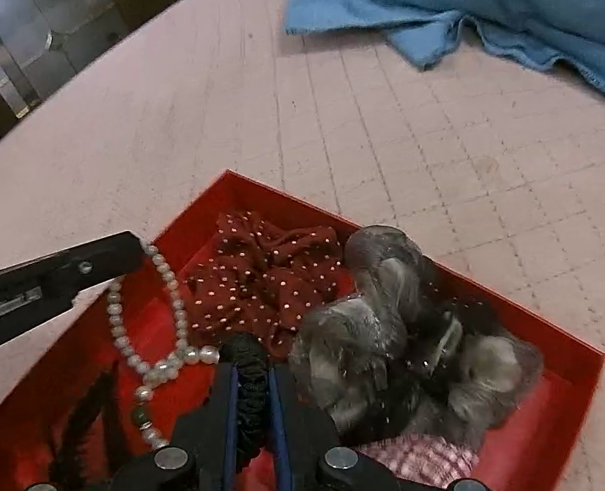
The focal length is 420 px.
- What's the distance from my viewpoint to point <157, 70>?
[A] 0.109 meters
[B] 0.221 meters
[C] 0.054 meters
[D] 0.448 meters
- [D]
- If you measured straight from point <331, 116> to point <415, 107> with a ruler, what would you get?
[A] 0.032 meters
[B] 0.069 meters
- [B]
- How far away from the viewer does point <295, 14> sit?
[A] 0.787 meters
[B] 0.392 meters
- [B]
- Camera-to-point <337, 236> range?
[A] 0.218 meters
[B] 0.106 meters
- [A]
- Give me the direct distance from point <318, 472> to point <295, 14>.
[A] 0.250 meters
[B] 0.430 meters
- [B]
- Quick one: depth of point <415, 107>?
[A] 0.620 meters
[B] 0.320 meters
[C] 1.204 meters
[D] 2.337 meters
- [B]
